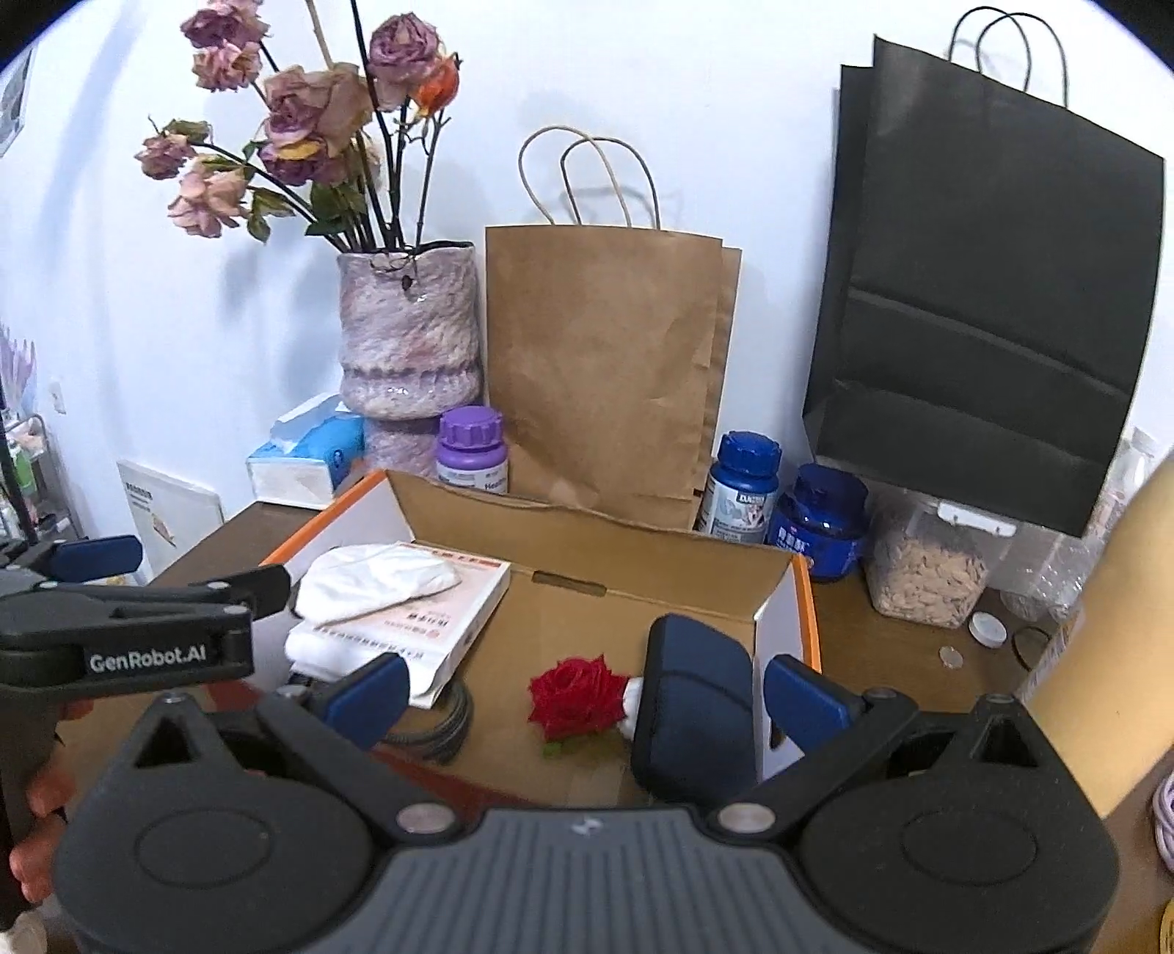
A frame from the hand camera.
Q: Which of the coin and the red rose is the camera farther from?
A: the coin
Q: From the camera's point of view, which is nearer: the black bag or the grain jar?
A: the black bag
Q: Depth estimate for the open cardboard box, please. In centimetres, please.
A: 40 cm
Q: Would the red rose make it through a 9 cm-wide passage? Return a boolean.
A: true
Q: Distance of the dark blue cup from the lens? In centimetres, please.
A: 27 cm
